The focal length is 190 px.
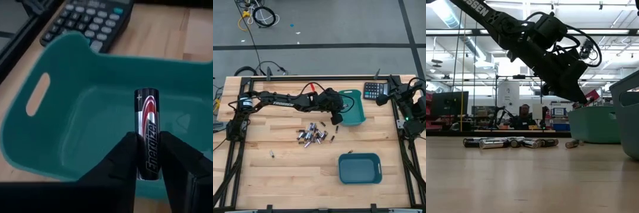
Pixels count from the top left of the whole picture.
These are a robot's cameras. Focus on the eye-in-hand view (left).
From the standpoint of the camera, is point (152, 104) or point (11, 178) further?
point (11, 178)

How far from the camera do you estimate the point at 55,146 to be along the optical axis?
217mm

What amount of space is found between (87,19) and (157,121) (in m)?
0.261

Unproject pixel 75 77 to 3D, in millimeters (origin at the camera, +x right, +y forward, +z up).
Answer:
(-36, 233, 35)

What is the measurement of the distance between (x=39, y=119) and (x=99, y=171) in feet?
0.476

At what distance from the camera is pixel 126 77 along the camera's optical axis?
9.06 inches

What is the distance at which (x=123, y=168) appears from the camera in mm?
64

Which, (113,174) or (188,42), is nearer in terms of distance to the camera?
(113,174)

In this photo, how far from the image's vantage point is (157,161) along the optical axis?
9.3 cm

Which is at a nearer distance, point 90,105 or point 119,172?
point 119,172

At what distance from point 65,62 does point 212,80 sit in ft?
0.528

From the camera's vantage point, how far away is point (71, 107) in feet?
0.791

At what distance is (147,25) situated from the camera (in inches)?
12.42

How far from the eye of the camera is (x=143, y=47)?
0.289 meters

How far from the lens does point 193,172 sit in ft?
0.194

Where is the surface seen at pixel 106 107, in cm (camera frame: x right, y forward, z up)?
(0.1, 23.8, -0.1)

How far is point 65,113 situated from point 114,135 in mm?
65

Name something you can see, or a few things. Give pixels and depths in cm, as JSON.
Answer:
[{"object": "teal bin", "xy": [55, 148], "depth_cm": 21.6}, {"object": "calculator", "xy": [85, 22], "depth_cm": 30.6}, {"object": "battery", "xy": [147, 127], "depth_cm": 9.6}]
